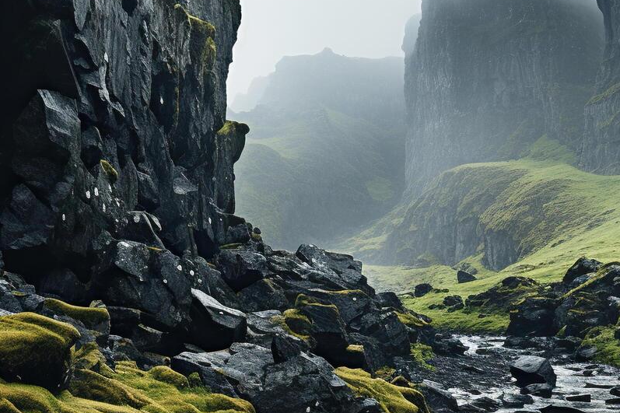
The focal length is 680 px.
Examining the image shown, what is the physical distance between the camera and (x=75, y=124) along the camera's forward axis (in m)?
42.5

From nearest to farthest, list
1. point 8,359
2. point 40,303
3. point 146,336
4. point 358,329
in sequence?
point 8,359
point 40,303
point 146,336
point 358,329

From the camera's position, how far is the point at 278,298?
55692 millimetres

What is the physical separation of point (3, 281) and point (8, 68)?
17.8 meters

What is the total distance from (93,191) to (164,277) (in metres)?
9.44

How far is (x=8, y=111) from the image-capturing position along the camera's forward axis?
4211 centimetres

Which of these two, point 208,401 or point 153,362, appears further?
point 153,362

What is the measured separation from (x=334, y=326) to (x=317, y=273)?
1338 inches

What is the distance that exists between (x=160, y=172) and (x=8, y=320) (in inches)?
2088

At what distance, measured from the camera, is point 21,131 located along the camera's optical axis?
39.9 meters

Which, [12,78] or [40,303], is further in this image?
[12,78]

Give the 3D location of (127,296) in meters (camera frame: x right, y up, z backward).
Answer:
(-9.55, -4.71, -37.24)

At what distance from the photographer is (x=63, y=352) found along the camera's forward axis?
20179mm

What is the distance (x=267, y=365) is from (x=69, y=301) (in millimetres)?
13925

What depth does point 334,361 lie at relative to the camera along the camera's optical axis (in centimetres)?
4318

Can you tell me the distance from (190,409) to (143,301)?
14625 mm

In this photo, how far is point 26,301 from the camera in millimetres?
27947

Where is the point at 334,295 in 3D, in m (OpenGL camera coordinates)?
(2.42, -8.52, -66.16)

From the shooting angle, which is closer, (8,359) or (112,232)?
(8,359)

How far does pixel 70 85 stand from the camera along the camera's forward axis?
4464cm

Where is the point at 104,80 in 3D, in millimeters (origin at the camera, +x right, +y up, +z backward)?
(-15832, 9836, -53427)

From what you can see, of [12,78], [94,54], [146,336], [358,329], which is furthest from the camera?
[358,329]

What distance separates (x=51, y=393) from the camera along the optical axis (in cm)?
1951
